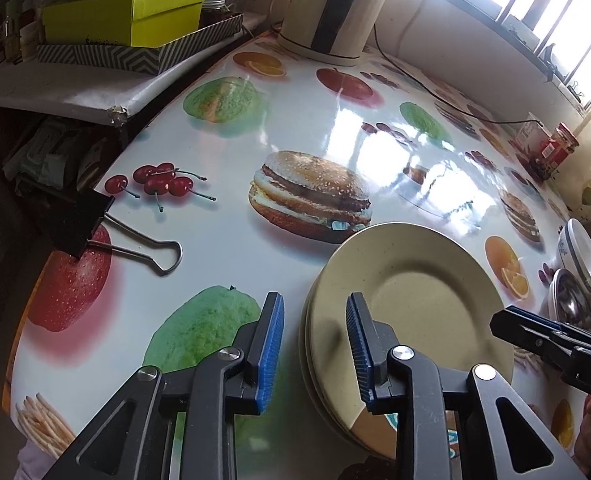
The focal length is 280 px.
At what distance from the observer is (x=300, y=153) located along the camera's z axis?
227mm

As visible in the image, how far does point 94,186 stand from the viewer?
0.163 meters

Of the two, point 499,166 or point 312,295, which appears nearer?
point 312,295

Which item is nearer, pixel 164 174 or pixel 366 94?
pixel 164 174

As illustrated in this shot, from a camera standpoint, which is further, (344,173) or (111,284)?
(344,173)

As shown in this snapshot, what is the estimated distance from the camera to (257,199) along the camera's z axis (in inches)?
7.54

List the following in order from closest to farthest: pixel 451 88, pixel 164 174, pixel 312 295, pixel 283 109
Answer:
pixel 312 295, pixel 164 174, pixel 283 109, pixel 451 88

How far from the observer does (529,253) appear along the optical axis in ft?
0.827

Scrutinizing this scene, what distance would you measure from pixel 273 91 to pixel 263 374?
28.3 cm

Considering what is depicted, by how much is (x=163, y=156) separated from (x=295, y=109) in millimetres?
143

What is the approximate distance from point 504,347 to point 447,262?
0.247 ft

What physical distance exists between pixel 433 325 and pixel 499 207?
0.786ft

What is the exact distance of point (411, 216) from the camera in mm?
221

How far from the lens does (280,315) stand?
0.371ft

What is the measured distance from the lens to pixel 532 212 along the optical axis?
310 millimetres

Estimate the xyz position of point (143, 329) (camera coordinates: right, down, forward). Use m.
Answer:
(-0.084, 0.049, 0.129)

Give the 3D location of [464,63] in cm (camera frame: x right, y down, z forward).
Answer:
(40.6, -42.9, 46.9)

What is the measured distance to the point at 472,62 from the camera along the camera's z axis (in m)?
0.457

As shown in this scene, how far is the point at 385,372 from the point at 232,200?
150mm

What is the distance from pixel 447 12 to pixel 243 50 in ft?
1.579

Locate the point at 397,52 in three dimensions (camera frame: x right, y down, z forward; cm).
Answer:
(23.4, -44.2, 50.4)

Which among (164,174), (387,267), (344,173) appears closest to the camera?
(387,267)

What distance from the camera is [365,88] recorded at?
338mm
